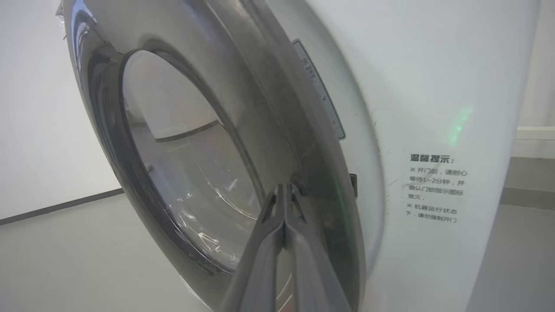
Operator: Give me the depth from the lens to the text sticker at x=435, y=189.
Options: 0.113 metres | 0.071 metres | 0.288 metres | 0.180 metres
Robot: 0.113 metres
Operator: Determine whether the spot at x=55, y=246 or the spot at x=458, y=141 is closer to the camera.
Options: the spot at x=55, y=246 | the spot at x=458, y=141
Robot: the spot at x=458, y=141
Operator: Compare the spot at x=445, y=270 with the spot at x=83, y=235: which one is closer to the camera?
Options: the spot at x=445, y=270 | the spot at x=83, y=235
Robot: the spot at x=445, y=270
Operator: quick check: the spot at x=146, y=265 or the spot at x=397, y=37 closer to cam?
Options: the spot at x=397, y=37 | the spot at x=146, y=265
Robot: the spot at x=397, y=37
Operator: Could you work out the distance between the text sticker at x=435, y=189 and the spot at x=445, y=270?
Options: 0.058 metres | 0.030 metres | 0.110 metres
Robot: 0.058 metres
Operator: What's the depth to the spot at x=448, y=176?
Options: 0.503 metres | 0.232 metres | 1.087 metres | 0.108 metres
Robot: 0.108 metres
